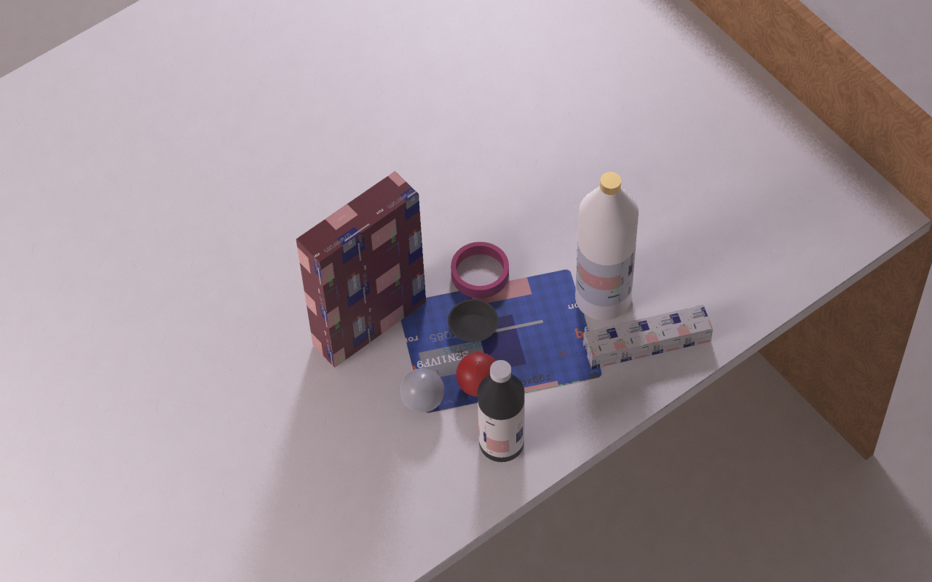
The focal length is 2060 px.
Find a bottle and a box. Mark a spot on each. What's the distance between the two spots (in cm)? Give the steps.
Bottle: pixel (606, 249), depth ≈ 304.1 cm
Box: pixel (647, 336), depth ≈ 314.3 cm
Difference across the image ≈ 14.8 cm
Depth difference = 314.3 - 304.1 = 10.2 cm
Distance = √(difference across the image² + depth difference²) = √(14.8² + 10.2²) = 18.0 cm
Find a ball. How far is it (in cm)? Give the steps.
Position in the image: (421, 390)
Opposite edges: (422, 368), (422, 412)
Size in the image = 412 - 368 = 44 px
True size ≈ 6.5 cm
Distance = focal length × true size / size in the image = 2060 × 6.5 / 44 = 304.3 cm
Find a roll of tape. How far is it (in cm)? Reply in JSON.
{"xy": [480, 250], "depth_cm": 326.9}
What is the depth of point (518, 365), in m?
3.164
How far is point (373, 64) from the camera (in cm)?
349.5
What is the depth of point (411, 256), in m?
3.098
